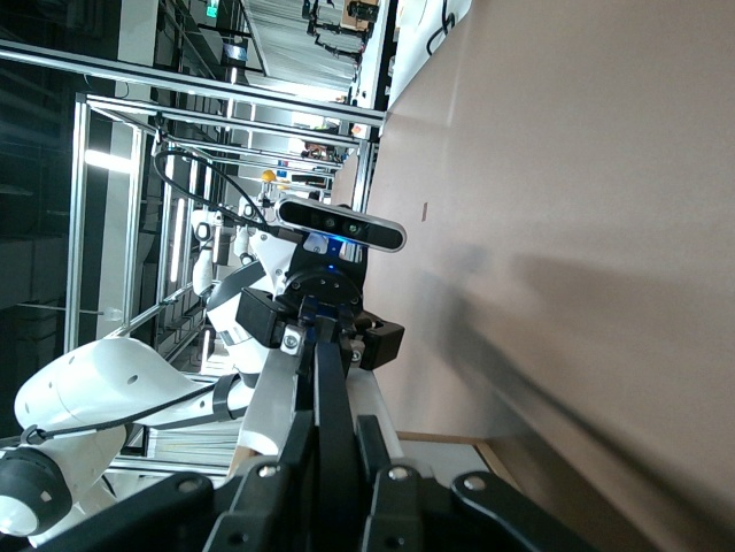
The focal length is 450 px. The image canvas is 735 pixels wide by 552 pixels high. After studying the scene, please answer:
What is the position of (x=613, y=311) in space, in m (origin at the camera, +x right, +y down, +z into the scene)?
(0.137, 0.019, 0.248)

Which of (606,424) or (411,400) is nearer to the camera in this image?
(606,424)

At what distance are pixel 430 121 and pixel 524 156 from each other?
0.385 m

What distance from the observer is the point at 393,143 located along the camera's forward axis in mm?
1058

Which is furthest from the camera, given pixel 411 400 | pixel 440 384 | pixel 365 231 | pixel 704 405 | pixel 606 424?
pixel 411 400

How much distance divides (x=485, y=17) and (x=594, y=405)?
1.552ft

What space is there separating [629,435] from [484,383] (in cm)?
18.0

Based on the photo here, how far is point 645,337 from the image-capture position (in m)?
0.222

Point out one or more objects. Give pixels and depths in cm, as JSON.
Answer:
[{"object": "handle", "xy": [330, 380], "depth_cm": 17.9}]

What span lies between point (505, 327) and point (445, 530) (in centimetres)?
28.7

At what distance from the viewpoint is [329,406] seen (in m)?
0.160

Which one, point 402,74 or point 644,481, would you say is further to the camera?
point 402,74

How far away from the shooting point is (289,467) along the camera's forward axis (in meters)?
0.122

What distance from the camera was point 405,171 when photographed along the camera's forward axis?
87.7 cm

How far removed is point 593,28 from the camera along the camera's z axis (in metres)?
0.305

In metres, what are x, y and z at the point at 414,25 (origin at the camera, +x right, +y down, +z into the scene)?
(0.100, -0.577, 1.012)

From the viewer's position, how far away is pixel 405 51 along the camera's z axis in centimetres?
106.8

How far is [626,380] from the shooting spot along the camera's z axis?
0.231 meters
